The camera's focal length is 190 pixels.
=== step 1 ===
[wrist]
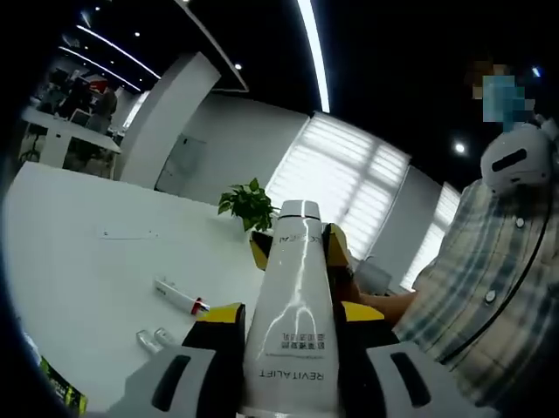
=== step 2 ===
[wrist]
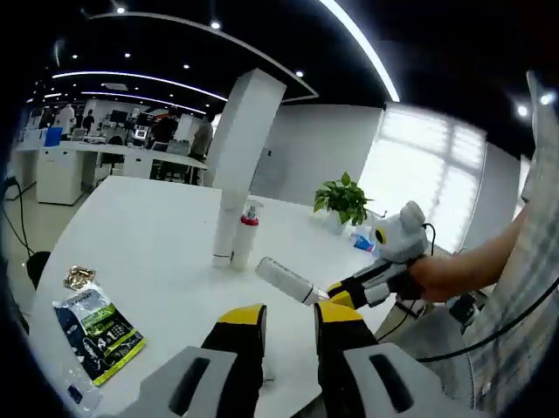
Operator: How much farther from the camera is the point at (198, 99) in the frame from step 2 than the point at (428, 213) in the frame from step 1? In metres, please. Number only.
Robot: 2.14
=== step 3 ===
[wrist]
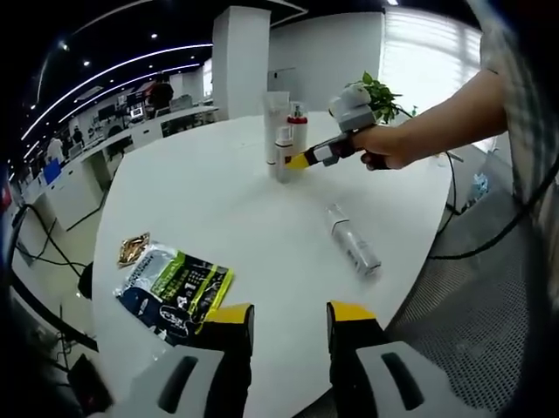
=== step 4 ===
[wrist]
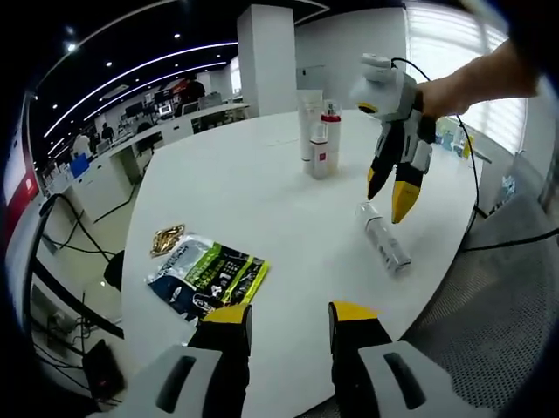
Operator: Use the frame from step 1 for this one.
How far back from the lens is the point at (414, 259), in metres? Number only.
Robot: 2.21
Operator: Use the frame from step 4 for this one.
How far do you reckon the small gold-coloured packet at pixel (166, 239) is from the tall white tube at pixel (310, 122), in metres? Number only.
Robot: 0.34
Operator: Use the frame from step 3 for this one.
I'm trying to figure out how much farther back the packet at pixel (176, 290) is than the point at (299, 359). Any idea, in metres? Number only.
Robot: 0.04
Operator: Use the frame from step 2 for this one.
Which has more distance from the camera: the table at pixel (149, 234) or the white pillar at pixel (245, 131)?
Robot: white pillar
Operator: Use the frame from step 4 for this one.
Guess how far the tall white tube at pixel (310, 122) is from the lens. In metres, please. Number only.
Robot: 0.33
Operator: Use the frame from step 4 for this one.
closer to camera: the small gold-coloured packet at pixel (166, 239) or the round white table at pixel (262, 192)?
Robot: small gold-coloured packet
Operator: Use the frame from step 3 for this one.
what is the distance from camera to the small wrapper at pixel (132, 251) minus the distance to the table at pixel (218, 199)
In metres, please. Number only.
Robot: -0.11
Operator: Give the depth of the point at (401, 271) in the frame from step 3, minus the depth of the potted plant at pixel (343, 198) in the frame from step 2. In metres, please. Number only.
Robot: -0.88
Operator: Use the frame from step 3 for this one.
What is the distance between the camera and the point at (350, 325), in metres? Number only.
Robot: 0.08
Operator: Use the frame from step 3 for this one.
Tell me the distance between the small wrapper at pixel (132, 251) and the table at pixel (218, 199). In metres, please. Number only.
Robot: 0.19
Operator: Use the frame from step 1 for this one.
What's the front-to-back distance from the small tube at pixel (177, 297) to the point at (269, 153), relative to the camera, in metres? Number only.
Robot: 2.33
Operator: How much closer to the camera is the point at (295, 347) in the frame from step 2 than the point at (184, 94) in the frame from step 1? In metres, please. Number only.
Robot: 1.63
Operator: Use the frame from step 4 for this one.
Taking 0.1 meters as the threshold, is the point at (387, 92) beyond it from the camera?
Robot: yep
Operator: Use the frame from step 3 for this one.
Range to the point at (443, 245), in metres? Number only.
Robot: 0.26
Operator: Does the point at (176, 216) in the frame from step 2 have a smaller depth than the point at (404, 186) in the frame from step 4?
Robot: nope
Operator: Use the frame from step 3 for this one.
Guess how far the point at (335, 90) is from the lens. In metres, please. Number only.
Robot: 2.22
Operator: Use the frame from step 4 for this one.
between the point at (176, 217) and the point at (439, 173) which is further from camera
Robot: point at (439, 173)
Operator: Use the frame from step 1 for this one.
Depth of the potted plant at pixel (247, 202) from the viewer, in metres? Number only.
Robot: 1.07
